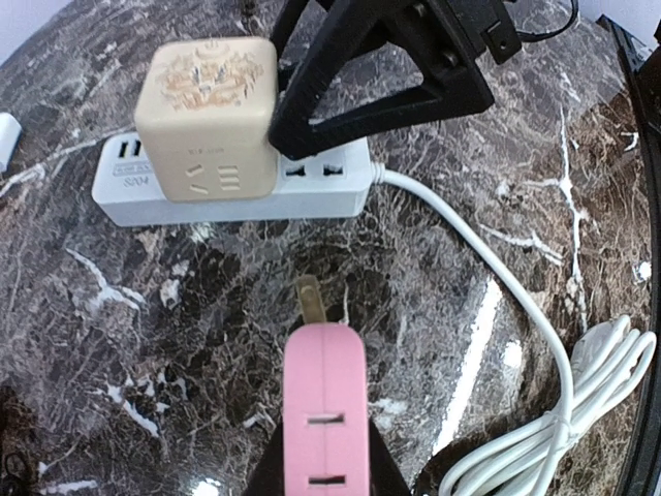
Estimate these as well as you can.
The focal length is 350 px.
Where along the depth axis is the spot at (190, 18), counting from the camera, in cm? 27.5
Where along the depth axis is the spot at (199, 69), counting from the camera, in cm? 12.5
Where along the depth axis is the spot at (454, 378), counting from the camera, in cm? 17.8
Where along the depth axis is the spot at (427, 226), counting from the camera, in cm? 20.9
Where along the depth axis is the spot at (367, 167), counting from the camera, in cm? 18.5
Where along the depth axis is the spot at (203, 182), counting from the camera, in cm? 14.5
